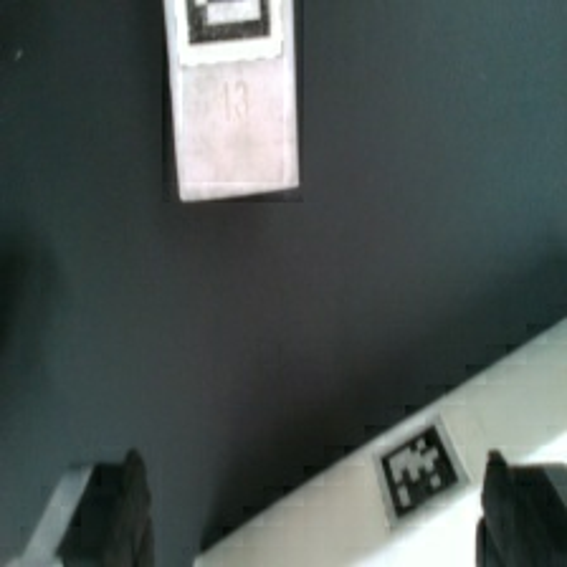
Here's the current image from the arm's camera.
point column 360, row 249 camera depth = 137 millimetres
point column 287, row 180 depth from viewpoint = 101 millimetres
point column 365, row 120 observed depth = 130 millimetres
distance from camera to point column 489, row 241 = 137 millimetres
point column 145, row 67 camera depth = 125 millimetres
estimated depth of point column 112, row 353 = 140 millimetres
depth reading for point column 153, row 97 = 127 millimetres
